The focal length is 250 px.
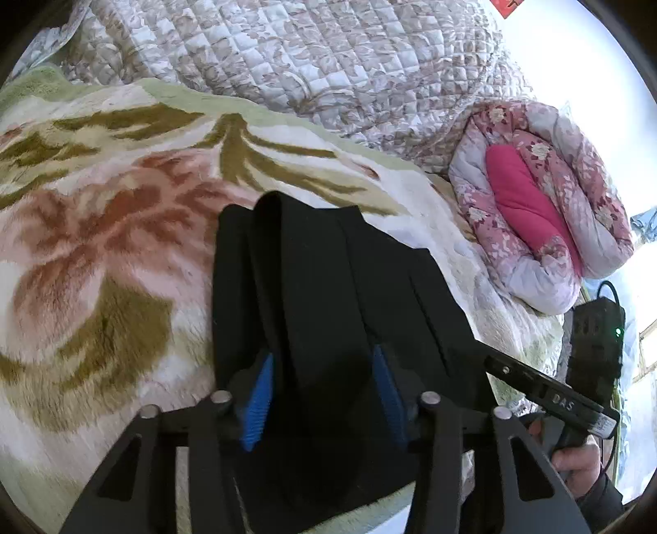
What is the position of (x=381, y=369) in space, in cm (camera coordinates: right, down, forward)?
(2.5, 3.8, 10.4)

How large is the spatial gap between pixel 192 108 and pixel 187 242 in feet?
0.75

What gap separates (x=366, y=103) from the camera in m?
0.37

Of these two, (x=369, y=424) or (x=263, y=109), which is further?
(x=263, y=109)

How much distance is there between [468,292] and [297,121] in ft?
1.12

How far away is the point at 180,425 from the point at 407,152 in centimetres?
59.7

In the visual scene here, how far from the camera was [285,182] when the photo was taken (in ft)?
0.80

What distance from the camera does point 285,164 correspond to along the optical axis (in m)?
0.26

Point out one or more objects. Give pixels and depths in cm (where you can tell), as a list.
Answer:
- black pants (328,296): 14.0 cm
- quilted beige cover (328,61)
- rolled pink floral quilt (541,217)
- flowered fleece blanket (102,246)

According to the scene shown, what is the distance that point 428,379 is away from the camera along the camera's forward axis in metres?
0.15

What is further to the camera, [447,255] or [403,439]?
[447,255]

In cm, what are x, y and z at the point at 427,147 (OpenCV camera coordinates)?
(23.5, -30.9, 48.6)

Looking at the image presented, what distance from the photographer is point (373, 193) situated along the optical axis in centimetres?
28.7

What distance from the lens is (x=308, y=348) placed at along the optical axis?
0.393 feet

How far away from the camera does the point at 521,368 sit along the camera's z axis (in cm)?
13.7

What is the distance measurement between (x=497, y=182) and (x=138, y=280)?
619mm

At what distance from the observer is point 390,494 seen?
4.18 inches

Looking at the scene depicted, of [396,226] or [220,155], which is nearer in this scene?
[220,155]
